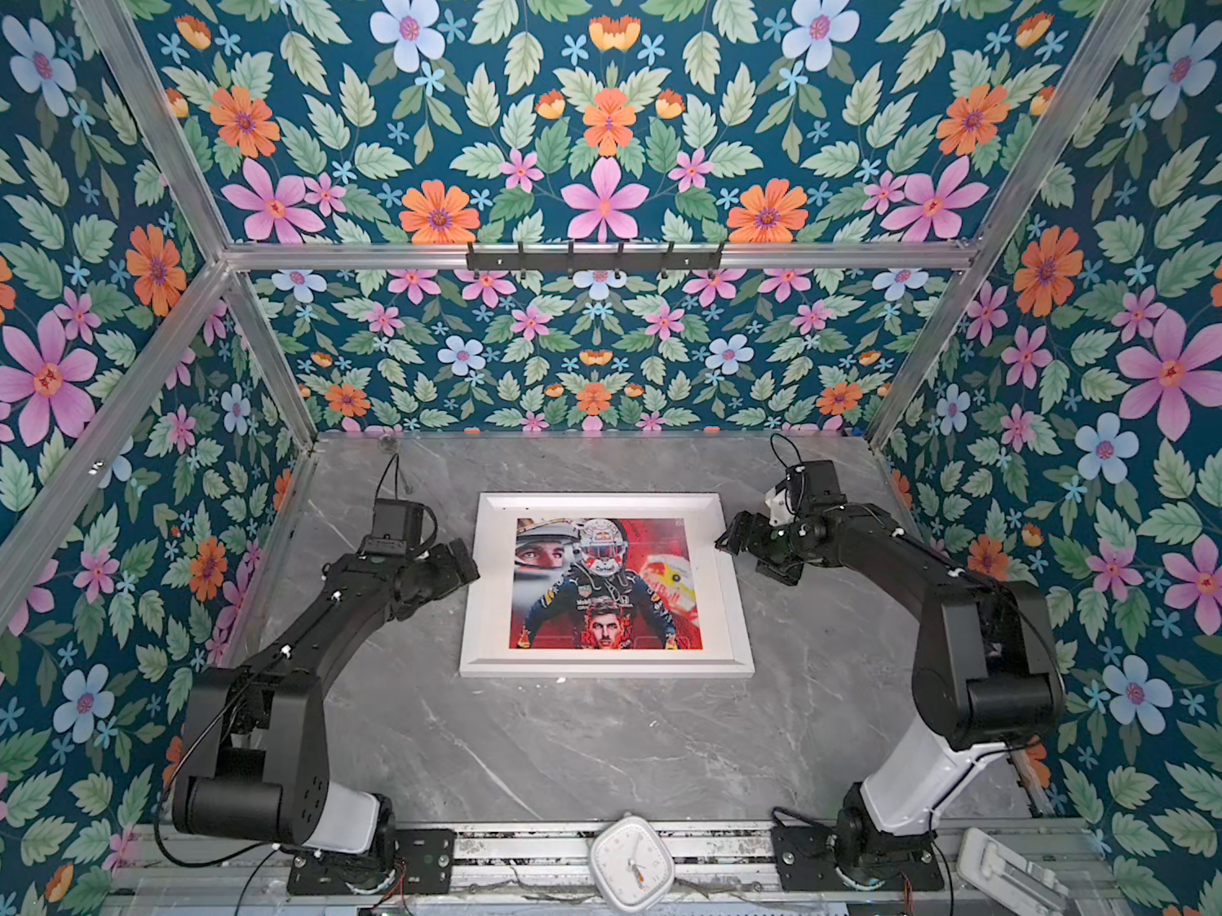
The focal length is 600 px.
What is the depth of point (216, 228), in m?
0.907
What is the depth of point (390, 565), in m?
0.654
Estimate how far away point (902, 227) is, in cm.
92.9
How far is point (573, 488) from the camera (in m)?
1.141
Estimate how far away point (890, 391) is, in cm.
116.7
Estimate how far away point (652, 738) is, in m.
0.852
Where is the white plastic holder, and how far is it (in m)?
(987, 863), 0.728 m
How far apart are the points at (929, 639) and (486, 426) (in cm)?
90.2
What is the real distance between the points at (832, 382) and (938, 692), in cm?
78.8
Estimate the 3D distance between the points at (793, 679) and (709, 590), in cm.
18.1
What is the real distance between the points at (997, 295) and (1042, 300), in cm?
9.8
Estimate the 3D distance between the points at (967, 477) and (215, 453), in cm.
124.3
